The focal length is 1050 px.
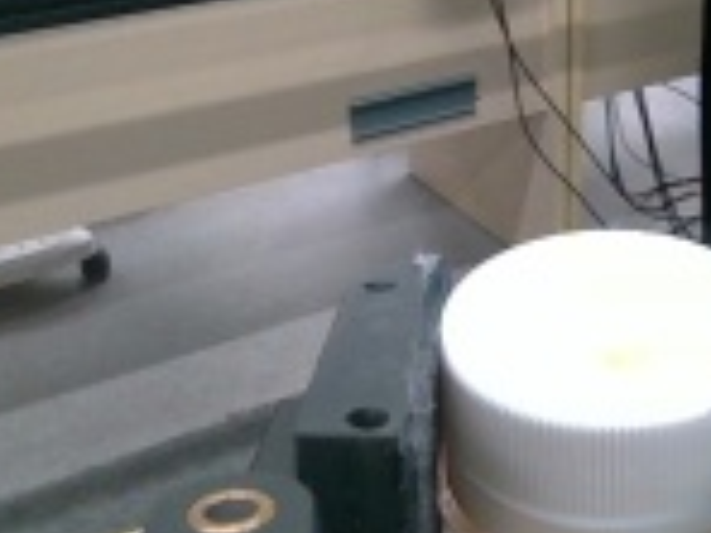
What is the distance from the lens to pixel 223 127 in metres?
1.467

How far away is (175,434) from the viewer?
1537 mm

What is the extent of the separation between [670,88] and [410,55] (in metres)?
0.609

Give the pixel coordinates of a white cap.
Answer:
(612, 357)

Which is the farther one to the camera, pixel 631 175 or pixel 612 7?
pixel 631 175

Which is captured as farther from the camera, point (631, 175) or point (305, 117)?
point (631, 175)

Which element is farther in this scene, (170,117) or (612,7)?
(612,7)

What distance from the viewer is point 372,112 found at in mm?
1547

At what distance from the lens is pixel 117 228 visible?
213.3cm

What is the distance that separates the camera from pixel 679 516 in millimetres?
74

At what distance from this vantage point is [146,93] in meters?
1.408

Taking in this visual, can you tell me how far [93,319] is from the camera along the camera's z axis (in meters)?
1.841

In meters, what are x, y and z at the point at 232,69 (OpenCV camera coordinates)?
(-0.158, -0.264, 1.437)

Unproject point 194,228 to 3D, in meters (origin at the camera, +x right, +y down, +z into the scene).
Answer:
(-0.305, -0.075, 2.107)

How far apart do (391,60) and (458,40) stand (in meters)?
0.111

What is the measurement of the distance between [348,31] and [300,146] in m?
0.177

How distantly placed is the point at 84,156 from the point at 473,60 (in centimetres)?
57.6

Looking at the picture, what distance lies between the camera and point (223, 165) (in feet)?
4.897
